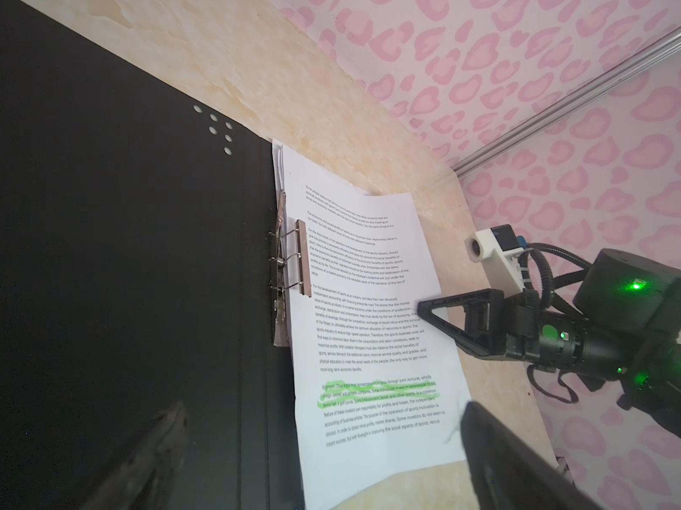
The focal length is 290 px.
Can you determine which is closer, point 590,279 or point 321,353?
point 321,353

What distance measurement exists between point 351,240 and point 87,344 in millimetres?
258

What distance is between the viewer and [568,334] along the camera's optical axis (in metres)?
0.305

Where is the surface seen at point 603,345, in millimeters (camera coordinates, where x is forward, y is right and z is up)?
(304, 262, -85)

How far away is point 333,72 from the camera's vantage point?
499 mm

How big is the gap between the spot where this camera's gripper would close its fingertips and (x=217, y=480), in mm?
121

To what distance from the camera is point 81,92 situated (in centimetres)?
18.1

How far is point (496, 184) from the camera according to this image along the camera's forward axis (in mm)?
860

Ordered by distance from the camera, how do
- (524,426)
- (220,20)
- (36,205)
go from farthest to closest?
(524,426)
(220,20)
(36,205)

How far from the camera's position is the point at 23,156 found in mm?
146

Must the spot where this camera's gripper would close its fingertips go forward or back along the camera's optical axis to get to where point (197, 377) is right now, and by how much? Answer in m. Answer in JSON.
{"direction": "forward", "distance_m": 0.080}

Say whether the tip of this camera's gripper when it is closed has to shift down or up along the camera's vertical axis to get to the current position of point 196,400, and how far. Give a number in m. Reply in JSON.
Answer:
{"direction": "down", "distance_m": 0.033}

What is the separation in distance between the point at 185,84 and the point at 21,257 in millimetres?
188

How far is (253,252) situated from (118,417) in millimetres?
134

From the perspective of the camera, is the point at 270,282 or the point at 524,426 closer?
the point at 270,282

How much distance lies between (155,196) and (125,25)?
15.3 cm

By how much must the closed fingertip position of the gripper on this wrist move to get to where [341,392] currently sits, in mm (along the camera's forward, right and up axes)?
(159, 7, -63)

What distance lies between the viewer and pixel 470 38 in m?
0.577

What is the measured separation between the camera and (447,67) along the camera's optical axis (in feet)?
2.042

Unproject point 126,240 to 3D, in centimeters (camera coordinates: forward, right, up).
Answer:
(17.0, -13.5, 0.8)

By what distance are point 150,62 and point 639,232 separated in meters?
0.910

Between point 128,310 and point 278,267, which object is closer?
point 128,310

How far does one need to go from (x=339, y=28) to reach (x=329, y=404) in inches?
22.25

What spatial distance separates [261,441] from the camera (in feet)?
0.623

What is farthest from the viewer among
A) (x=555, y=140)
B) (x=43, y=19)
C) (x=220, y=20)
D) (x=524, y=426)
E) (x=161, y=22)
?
(x=555, y=140)

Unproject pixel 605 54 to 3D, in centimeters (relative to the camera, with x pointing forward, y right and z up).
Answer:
(66.6, 57.8, 41.2)

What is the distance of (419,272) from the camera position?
1.472 ft
